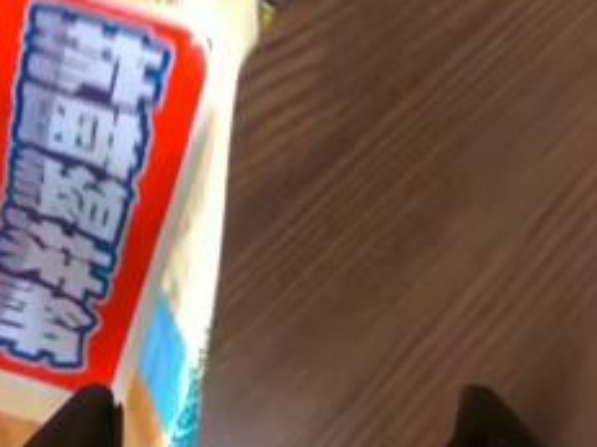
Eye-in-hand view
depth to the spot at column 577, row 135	33 centimetres
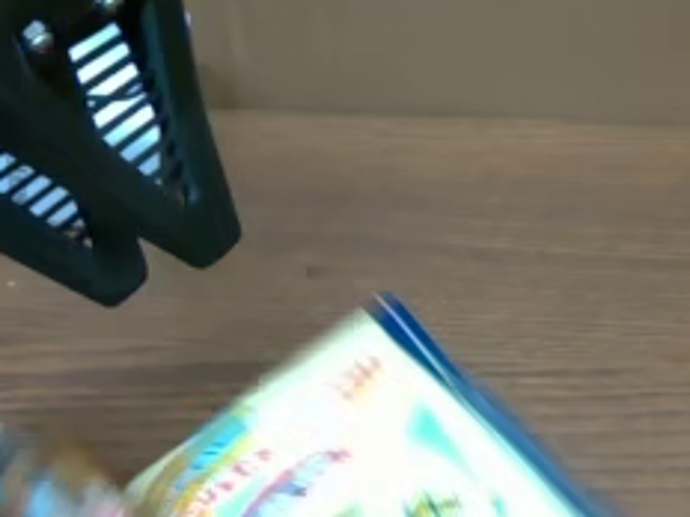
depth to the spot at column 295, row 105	65 centimetres
